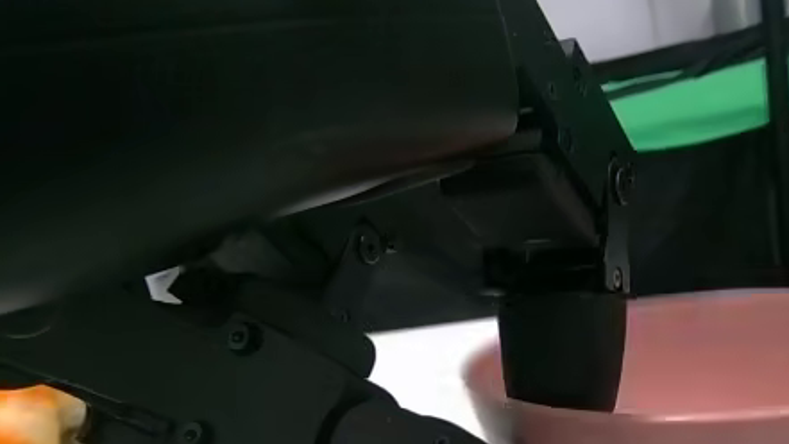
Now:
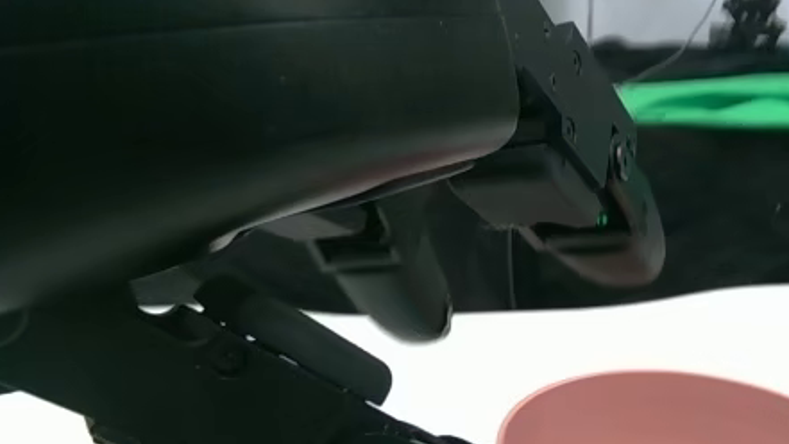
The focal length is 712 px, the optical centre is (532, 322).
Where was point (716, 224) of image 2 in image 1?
out of view
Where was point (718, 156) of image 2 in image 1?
out of view
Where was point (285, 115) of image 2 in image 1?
on the gripper
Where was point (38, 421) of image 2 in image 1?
hidden
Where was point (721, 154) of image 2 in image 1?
out of view
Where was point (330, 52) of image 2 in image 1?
on the gripper
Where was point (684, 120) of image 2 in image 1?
out of view
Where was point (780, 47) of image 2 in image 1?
out of view
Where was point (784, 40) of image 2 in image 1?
out of view
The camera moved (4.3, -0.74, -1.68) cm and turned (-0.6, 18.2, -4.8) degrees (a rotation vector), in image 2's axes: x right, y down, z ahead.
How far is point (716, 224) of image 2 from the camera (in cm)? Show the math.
In image 1: out of view, so can't triangulate
Estimated depth ≈ 80.7 cm
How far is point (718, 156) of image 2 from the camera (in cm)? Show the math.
In image 1: out of view, so can't triangulate
Estimated depth ≈ 78.3 cm
